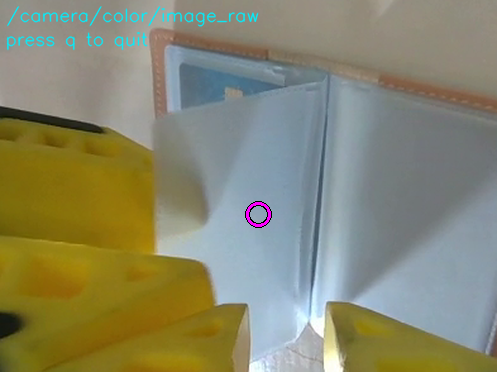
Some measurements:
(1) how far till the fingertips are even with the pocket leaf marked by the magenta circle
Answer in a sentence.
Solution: In the gripper's forward direction, the gap from the tips to the pocket leaf marked by the magenta circle measures 55 millimetres.
